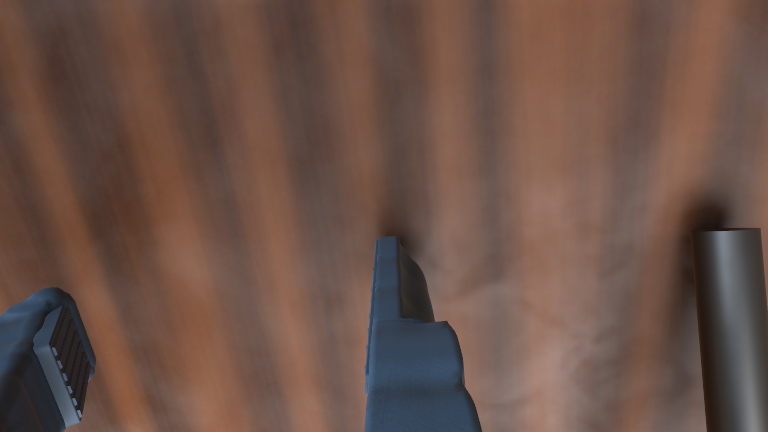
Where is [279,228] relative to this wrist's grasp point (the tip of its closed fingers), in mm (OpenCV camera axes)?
(-45, -20, 5)

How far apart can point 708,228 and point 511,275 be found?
8.2 cm

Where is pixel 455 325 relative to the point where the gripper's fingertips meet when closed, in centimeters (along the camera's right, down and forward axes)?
(3.6, 2.6, 1.4)

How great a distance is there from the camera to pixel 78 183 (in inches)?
7.80

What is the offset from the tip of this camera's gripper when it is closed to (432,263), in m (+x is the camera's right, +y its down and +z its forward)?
(0.024, -0.005, 0.005)

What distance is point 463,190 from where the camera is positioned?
0.18m

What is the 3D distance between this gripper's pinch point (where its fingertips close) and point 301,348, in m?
0.06

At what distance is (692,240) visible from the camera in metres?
0.17

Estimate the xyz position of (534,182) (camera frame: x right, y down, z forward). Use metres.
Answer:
(0.062, -0.014, 0.181)

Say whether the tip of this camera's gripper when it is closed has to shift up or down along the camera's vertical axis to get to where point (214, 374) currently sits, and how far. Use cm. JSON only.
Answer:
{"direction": "down", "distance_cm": 5.6}

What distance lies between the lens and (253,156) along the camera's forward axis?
18.7 cm

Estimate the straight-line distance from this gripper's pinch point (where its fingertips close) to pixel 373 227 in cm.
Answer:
2.1

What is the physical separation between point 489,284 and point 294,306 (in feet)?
0.30

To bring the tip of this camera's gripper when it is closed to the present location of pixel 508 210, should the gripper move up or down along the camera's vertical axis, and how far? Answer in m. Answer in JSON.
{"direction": "up", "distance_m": 0.028}

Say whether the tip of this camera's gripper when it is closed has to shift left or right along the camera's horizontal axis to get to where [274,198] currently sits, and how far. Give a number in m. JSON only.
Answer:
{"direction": "left", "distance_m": 0.046}

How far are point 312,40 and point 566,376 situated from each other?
0.19 meters

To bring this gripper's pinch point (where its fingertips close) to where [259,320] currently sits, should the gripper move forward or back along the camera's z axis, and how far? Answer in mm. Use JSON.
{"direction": "forward", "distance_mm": 22}

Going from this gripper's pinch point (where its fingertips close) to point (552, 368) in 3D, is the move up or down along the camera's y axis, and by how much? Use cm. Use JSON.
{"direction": "down", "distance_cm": 4.7}

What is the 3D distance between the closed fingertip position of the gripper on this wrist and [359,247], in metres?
0.02

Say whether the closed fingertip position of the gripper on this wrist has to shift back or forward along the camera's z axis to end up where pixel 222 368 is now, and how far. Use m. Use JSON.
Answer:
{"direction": "forward", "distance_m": 0.034}
